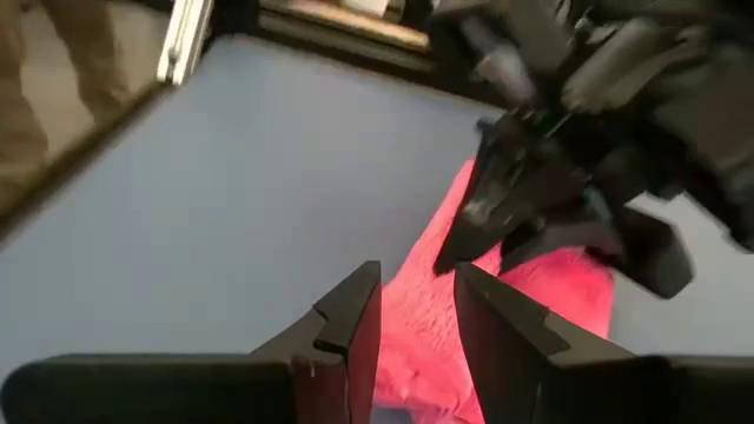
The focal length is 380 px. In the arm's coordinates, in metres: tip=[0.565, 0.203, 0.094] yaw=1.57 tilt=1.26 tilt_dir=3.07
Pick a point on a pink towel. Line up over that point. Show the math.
Pink towel: at (425, 384)
Spot straight below the gripper: (365, 402)
Gap right in the picture ≈ 0.023 m
Gap up in the picture ≈ 0.004 m
Picture right, in the arm's axes = (cos(yaw), sin(yaw)) = (cos(1.57), sin(1.57)) = (0.001, 1.000)
Picture up, in the arm's axes = (-sin(yaw), cos(yaw)) = (-1.000, 0.001)
Move = gap right * picture right + gap up * picture up = 0.023 * (0.001, 1.000) + 0.004 * (-1.000, 0.001) = (-0.004, 0.023) m
New position = tip + move = (0.565, 0.203) + (-0.004, 0.023) = (0.561, 0.226) m
Distance to move = sqrt((-0.004)^2 + 0.023^2) = 0.023 m
Lined up before moving (within 0.02 m)? 0.023 >= 0.02, so no
